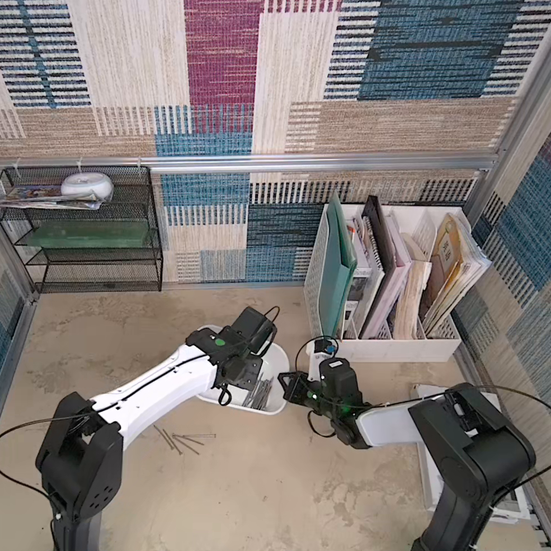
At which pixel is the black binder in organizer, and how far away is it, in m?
(372, 213), 0.943 m
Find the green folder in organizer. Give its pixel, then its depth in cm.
(338, 266), 83.5 cm
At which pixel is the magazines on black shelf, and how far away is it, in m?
(88, 192), 0.804 m
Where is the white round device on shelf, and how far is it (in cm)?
(95, 184), 89.9 cm
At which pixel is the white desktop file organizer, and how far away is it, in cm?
(385, 284), 86.9 cm
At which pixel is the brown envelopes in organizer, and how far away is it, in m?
(459, 263), 0.907 m
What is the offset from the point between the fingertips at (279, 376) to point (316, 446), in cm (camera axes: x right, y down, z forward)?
7.1, 14.7, -5.6
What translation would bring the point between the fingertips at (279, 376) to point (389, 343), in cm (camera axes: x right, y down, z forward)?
25.9, -7.6, 1.3
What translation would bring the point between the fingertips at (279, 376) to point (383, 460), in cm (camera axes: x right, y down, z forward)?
21.1, 17.2, -7.3
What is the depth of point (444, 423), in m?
0.527
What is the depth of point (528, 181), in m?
0.894
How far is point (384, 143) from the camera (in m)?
0.948
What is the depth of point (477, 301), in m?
1.078
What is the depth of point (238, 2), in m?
0.730
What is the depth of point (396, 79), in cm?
84.1
